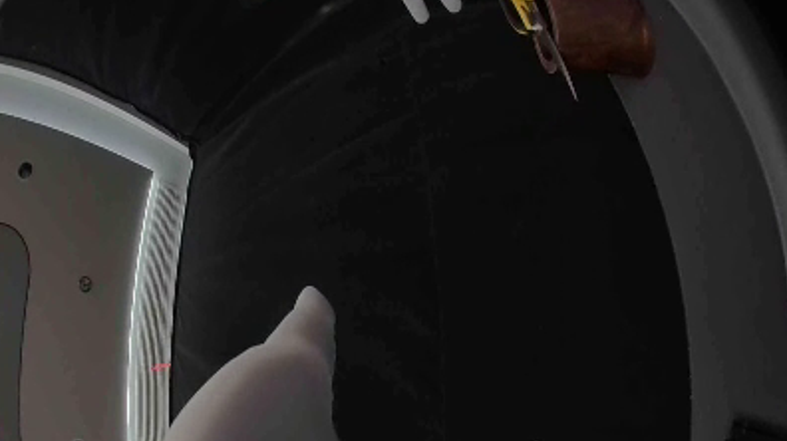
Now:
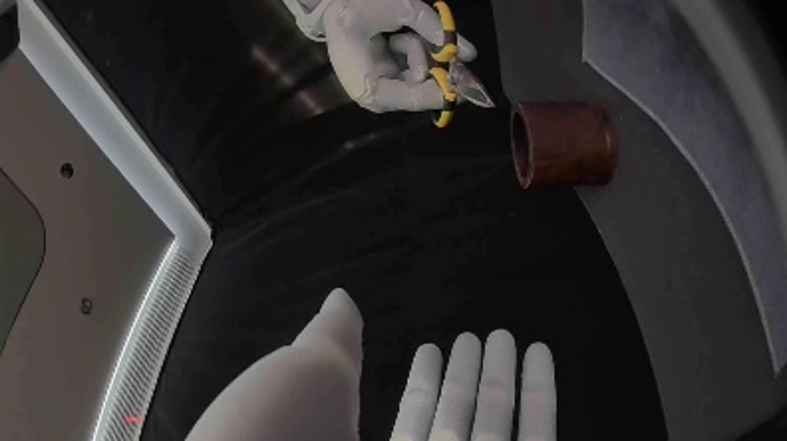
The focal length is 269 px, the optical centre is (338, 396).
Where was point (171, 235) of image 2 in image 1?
[149, 171]
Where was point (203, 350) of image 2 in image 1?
[211, 275]
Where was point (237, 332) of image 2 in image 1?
[241, 247]
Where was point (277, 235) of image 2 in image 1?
[261, 132]
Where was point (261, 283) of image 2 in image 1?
[254, 188]
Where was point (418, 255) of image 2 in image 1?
[421, 124]
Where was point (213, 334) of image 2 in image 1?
[217, 256]
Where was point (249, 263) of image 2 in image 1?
[237, 170]
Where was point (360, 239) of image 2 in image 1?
[354, 116]
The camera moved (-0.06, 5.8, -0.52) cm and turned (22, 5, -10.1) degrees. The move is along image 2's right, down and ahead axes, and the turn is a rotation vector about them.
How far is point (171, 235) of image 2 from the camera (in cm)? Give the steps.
In image 1: (149, 171)
Lens distortion: too large to triangulate
Estimated depth ≈ 125.8 cm
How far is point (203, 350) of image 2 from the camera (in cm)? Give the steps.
In image 1: (211, 275)
Lens distortion: too large to triangulate
Estimated depth ≈ 110.1 cm
